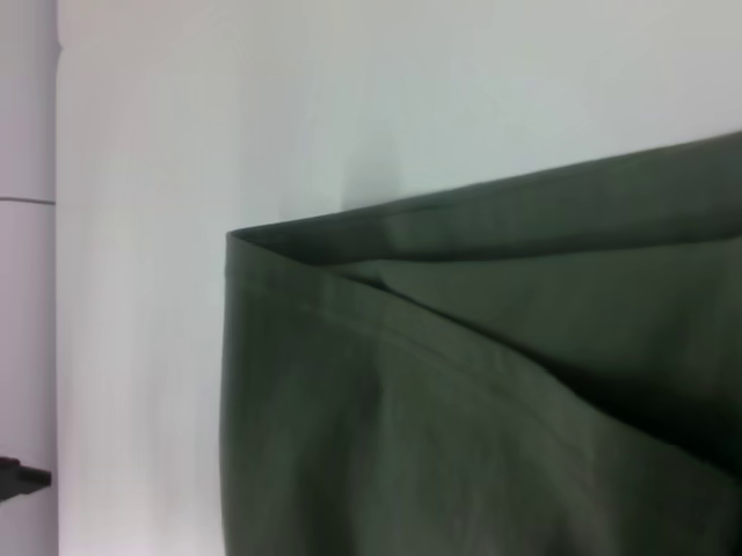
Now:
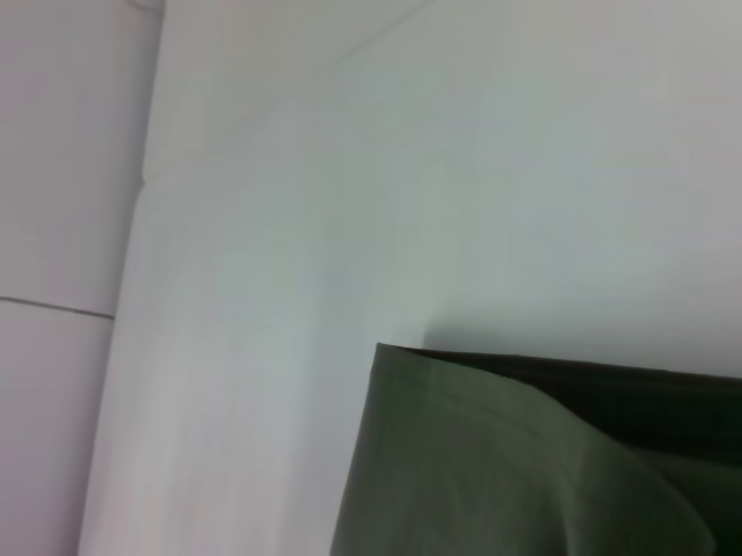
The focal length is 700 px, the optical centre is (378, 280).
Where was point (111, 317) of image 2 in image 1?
[53, 203]
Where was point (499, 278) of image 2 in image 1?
[425, 50]
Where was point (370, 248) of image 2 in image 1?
[288, 55]
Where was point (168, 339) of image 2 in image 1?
[106, 212]
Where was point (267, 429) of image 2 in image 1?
[208, 280]
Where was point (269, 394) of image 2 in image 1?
[206, 244]
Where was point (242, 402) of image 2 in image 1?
[182, 259]
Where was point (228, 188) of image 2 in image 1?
[141, 31]
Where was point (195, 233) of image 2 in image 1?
[116, 91]
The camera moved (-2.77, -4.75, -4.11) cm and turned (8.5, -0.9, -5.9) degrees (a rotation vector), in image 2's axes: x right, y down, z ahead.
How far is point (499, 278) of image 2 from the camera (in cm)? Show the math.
In image 1: (425, 50)
Lens distortion: small
Corrected for the turn = (425, 50) rotated by (-8.5, 0.9, 5.9) degrees = (452, 166)
Shift in y = 166 - 278 = -112 px
Pixels from centre = 166 - 280 = -114 px
Depth = (focal length * move down - pixels from centre * move ahead) / shift = (700 * (-4.75) - (-114) * (-4.11)) / (-112) = (-3325 - 468.54) / (-112) = -3793.54 / (-112) = 33.9 cm
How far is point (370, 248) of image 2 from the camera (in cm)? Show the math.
In image 1: (288, 55)
Lens distortion: small
Corrected for the turn = (288, 55) rotated by (-8.5, 0.9, 5.9) degrees = (320, 158)
Shift in y = 158 - 248 = -90 px
Pixels from centre = 158 - 280 = -122 px
Depth = (focal length * move down - pixels from centre * move ahead) / shift = (700 * (-4.75) - (-122) * (-4.11)) / (-90) = (-3325 - 501.42) / (-90) = -3826.42 / (-90) = 42.5 cm
